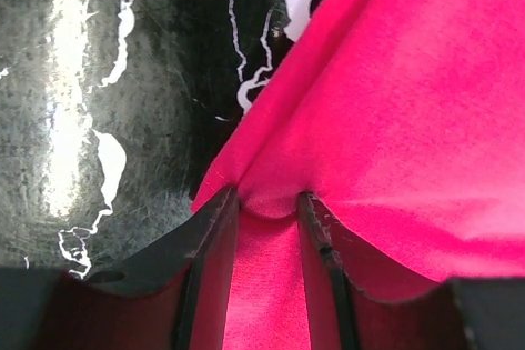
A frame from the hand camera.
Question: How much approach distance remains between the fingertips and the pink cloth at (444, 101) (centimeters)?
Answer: 2.0 cm

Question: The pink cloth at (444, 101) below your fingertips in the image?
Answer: no

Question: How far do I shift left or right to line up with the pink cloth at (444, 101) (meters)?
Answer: right: 0.058 m

